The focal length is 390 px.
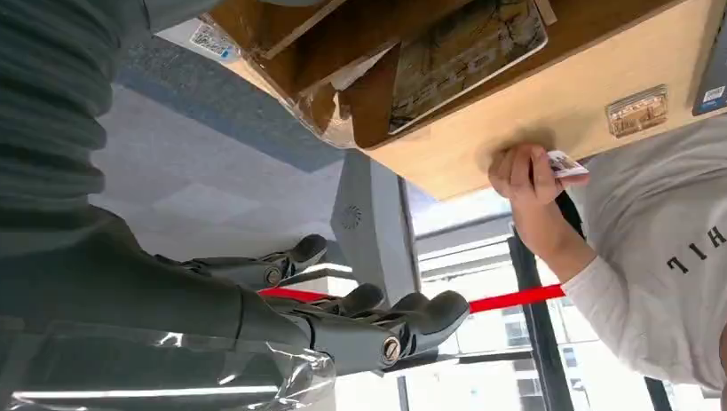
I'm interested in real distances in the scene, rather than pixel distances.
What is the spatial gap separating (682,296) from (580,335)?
110.77 inches

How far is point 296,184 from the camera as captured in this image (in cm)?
231.8

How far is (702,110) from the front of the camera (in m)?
0.435

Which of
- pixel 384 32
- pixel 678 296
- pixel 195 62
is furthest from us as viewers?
pixel 195 62

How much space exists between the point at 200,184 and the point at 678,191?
83.17 inches

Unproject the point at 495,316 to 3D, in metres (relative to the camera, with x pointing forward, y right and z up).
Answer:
(3.534, 1.220, -1.026)

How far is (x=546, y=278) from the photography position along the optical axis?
338.6 centimetres

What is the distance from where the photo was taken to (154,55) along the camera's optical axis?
1.288m

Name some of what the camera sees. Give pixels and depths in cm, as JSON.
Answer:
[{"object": "patterned card", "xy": [467, 49], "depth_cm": 12.8}]

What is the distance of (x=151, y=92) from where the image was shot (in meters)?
1.449

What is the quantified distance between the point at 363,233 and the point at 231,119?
2.610ft

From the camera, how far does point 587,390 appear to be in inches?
115.47

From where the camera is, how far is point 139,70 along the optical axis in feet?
4.414

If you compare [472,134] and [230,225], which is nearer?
[472,134]

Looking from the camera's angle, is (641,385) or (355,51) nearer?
(355,51)

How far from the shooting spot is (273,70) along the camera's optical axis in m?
0.166

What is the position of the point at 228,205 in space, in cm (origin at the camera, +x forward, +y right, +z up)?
(250.6, -88.2, 0.0)

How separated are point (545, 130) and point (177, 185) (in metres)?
2.124
